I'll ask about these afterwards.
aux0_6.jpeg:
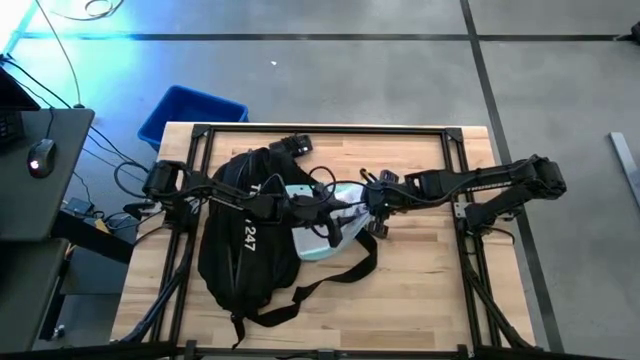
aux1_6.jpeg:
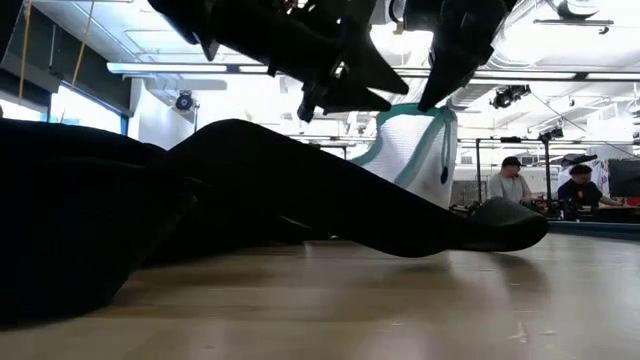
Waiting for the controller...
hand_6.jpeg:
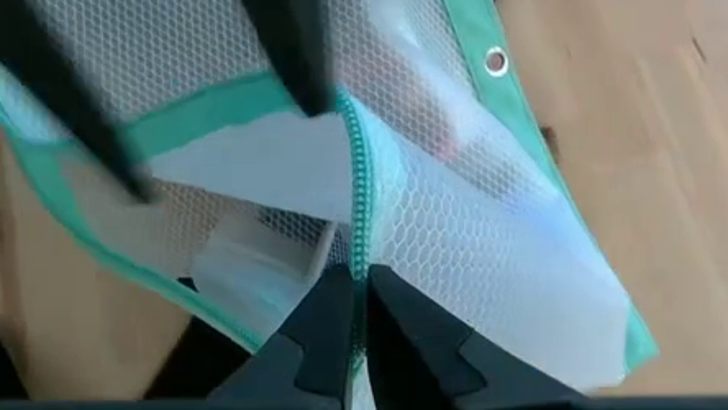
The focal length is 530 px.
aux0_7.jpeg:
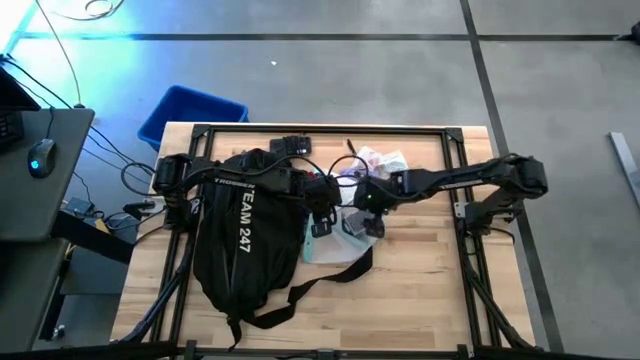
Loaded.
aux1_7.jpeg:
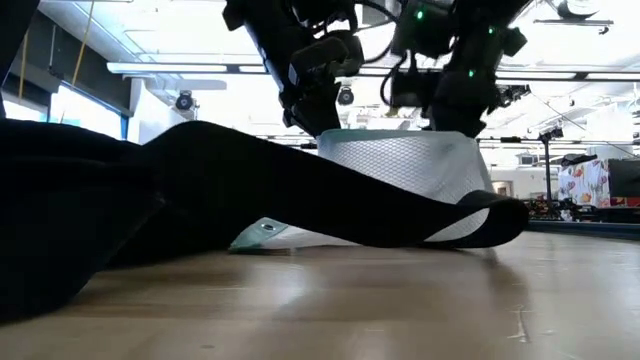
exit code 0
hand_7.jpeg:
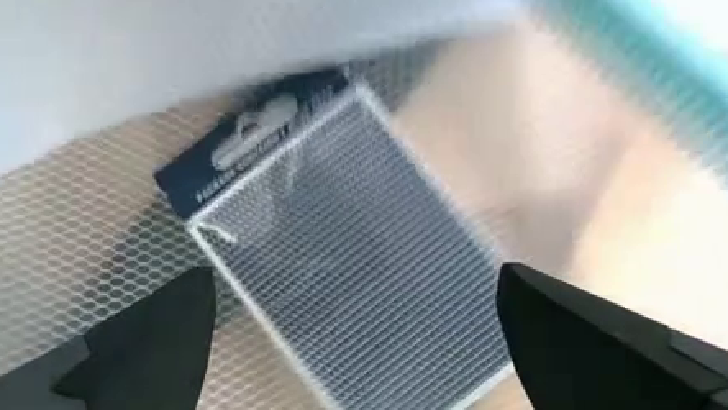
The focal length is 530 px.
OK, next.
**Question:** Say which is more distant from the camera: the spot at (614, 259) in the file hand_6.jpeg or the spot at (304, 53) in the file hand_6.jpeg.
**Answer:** spot at (614, 259) in the file hand_6.jpeg

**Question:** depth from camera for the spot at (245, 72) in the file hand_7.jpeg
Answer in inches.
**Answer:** 6.9

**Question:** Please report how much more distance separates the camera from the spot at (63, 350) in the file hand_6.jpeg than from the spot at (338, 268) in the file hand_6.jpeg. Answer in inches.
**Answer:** 5.2

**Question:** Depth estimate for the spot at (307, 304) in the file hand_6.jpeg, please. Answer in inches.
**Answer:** 3.3

